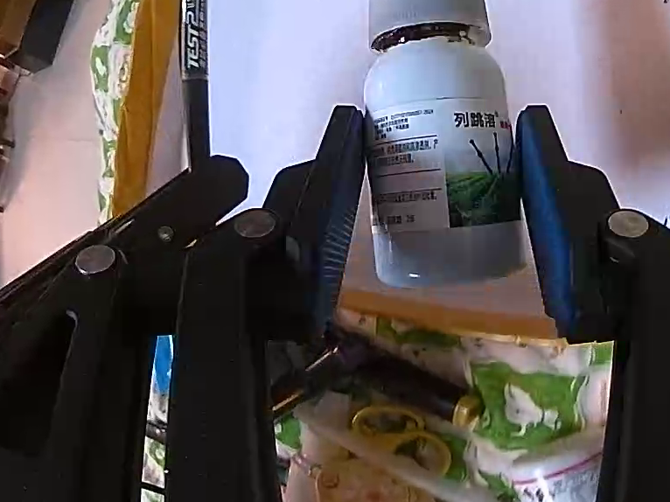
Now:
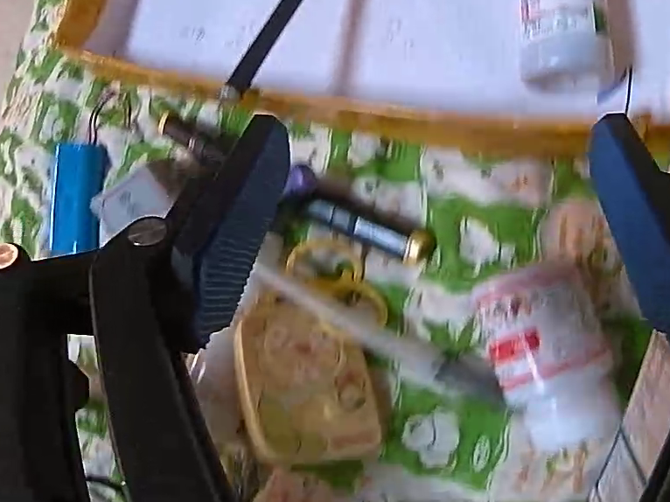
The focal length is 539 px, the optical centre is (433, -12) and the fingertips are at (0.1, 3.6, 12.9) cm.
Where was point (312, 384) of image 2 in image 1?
out of view
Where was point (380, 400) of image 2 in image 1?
out of view
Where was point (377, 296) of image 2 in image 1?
[440, 441]
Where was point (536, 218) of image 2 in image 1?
[576, 385]
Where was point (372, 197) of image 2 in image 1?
[420, 360]
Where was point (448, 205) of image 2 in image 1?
[491, 371]
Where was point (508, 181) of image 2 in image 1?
[546, 349]
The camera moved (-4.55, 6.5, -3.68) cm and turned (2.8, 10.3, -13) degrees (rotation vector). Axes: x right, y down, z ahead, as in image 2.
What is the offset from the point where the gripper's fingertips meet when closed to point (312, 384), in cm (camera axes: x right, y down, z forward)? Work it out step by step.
Same point in image 1: out of view, so can't triangulate
Depth by eye ≈ 14.5 cm
Right of the camera ≈ -4.2 cm
Down from the camera ≈ 13.7 cm
From the fingertips = (right, down, depth) - fingertips = (-4.2, 13.7, 14.5) - (0.1, 3.6, 12.9) = (-4.3, 10.1, 1.6) cm
Between the fingers? no
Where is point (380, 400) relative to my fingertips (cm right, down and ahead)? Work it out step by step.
Same point in image 1: out of view, so can't triangulate
Depth by eye ≈ 15.4 cm
Right of the camera ≈ -2.0 cm
Down from the camera ≈ 15.1 cm
From the fingertips = (right, down, depth) - fingertips = (-2.0, 15.1, 15.4) - (0.1, 3.6, 12.9) = (-2.1, 11.5, 2.5) cm
Between the fingers? no
